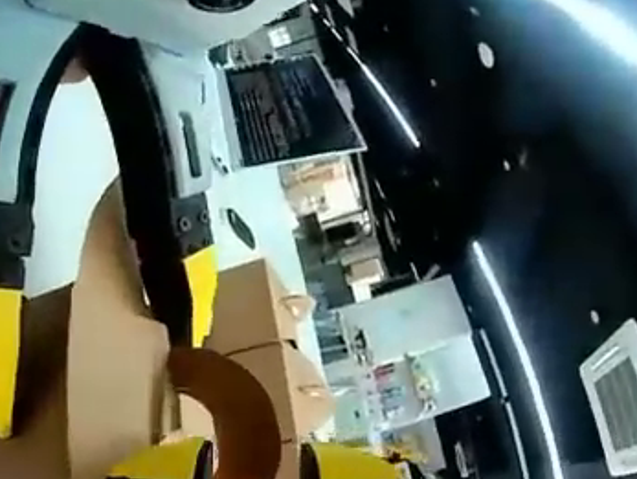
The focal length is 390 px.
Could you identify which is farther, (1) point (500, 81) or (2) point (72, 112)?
(1) point (500, 81)

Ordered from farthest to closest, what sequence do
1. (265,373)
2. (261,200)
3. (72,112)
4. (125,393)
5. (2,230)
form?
(261,200), (265,373), (72,112), (125,393), (2,230)

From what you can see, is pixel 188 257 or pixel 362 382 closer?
pixel 188 257

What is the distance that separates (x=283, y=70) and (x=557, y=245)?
112.30 inches

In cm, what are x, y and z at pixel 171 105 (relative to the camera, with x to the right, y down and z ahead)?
(-5.3, -5.1, 13.2)

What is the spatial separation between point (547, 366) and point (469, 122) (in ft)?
8.124

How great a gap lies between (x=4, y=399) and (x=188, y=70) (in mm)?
134

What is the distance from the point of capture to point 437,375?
3.824m

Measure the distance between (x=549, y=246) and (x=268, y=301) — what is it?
321.2cm

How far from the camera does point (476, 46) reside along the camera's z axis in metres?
2.937

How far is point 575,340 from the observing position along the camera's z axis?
8.674 feet

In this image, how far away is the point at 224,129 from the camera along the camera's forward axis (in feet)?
2.370

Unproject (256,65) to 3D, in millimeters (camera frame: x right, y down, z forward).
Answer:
(-136, -421, 856)

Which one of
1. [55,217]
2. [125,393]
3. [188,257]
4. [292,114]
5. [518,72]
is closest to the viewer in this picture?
[125,393]

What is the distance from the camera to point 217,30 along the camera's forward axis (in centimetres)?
10.8

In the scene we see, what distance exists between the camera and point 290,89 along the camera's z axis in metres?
0.798

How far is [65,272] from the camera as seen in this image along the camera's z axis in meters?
0.201

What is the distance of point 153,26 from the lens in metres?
0.098

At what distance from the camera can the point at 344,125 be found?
28.80 inches

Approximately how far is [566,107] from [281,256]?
2.421m

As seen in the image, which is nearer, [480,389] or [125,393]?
[125,393]

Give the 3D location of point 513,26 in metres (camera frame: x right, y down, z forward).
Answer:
(1.556, -1.621, 2.373)

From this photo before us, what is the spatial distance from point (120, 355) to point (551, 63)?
2994 mm
